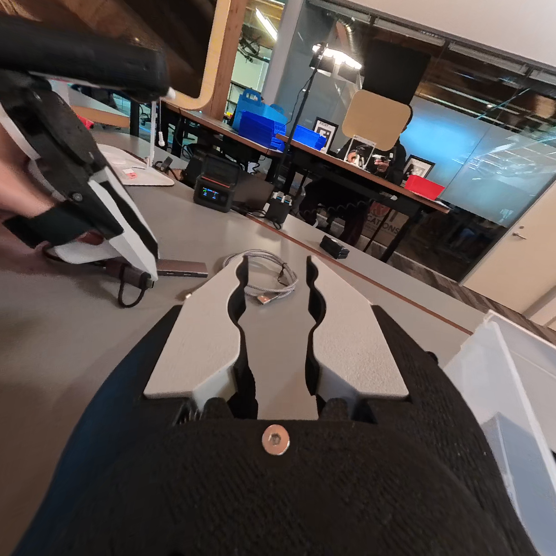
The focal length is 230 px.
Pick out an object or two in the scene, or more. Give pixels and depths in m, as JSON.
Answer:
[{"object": "coil", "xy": [270, 279], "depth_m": 0.341}, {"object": "hub", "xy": [183, 268], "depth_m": 0.279}, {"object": "screen", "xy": [213, 192], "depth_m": 0.463}, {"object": "small black box", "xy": [334, 246], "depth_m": 0.509}, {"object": "translucent white bin", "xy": [496, 376], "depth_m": 0.176}]

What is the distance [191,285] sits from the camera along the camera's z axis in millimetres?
267

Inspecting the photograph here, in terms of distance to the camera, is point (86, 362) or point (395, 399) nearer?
point (395, 399)

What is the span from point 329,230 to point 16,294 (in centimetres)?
266.7

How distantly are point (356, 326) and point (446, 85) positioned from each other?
416.9 cm

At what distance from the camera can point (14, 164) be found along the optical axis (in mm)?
153

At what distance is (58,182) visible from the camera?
0.152 metres

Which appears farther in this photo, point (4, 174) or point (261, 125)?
point (261, 125)

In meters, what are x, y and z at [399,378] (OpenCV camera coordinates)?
(0.035, 0.029, 0.067)

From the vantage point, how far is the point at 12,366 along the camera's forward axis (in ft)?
0.480

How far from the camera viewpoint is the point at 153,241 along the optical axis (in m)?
0.255

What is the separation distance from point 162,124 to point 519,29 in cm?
374.0

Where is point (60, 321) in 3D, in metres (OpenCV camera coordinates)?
(-0.168, 0.033, 0.180)

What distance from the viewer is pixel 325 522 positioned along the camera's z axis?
40mm

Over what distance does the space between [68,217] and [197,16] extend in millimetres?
461

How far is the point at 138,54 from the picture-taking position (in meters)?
0.153

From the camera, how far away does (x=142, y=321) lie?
20.7cm

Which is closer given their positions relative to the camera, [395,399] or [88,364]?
[395,399]
